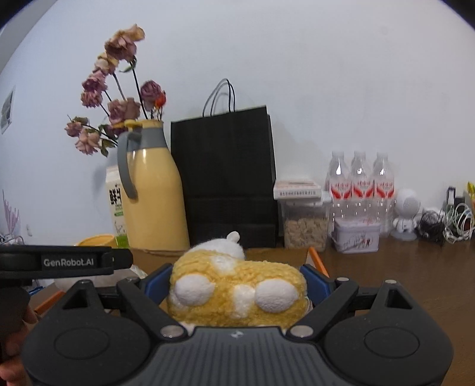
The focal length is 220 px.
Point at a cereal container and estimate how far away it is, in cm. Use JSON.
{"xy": [305, 216], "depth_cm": 45.6}
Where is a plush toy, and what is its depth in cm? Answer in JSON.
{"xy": [216, 288], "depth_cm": 10.4}
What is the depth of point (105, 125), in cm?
51.0
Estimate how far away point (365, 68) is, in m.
0.437
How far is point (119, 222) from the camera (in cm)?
52.3
